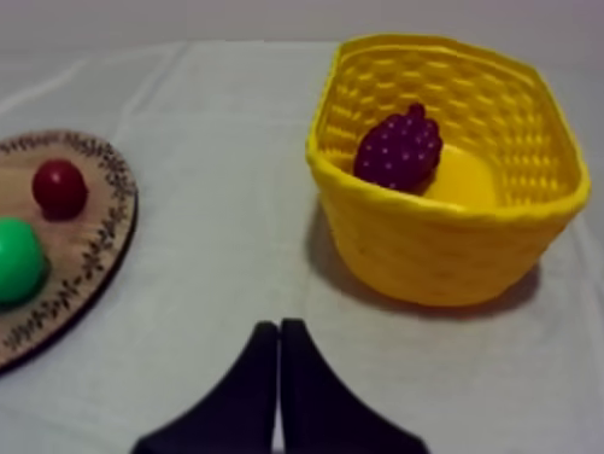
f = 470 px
**Question:** the depth at the yellow basket near (446, 246)? Measure in cm.
**Answer:** 24.8 cm

**Question:** Who is nearer to the camera, point (175, 320) or point (166, 140)?
**Answer:** Point (175, 320)

**Question:** what depth is point (520, 431) at
Measure in cm.
**Answer:** 24.1 cm

